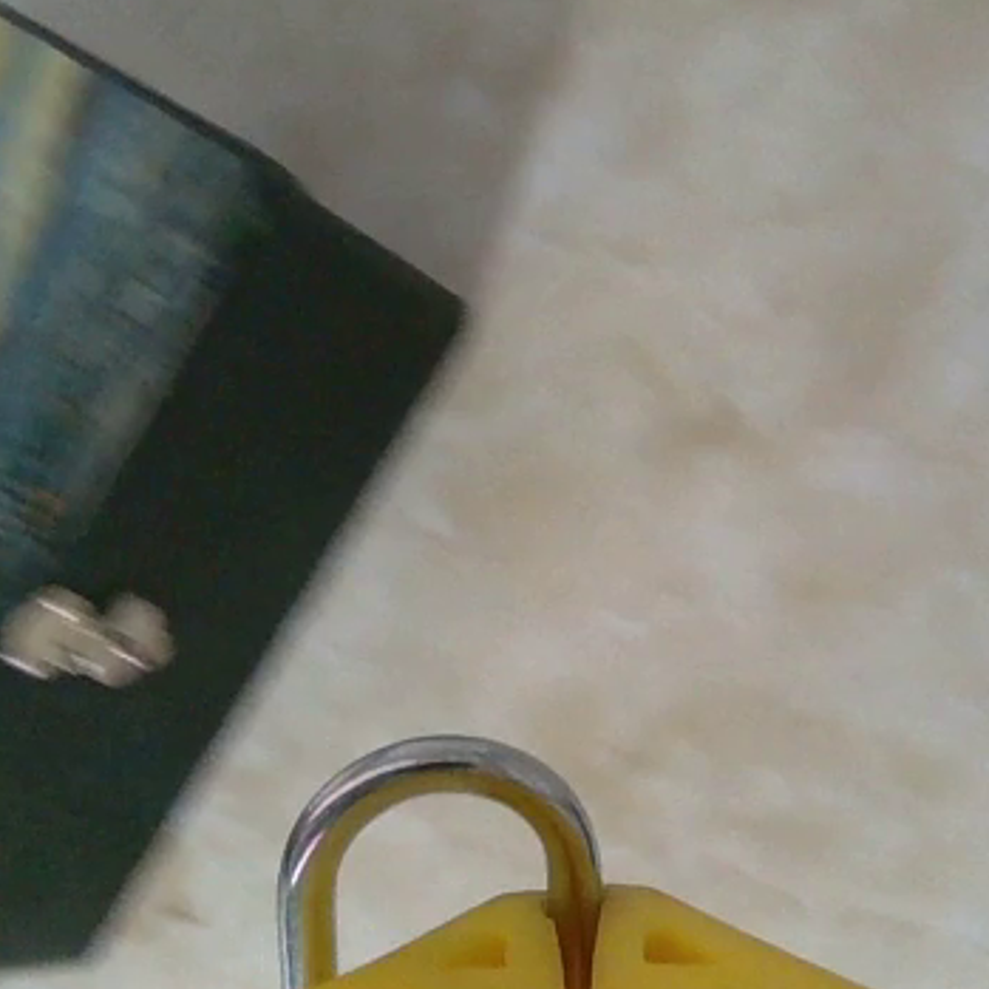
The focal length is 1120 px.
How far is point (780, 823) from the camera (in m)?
0.24
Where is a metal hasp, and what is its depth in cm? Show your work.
Location: (52, 636)
Edges: (3, 628), (172, 647)
Size in the image = √((172 - 3)² + (647 - 628)²) = 170 px
Real size ≈ 4.4 cm
Distance from the camera = focal length · real size / size in the image = 1120 · 4.4 / 170 = 29.0 cm
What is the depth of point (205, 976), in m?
0.32
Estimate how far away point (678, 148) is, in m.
0.30
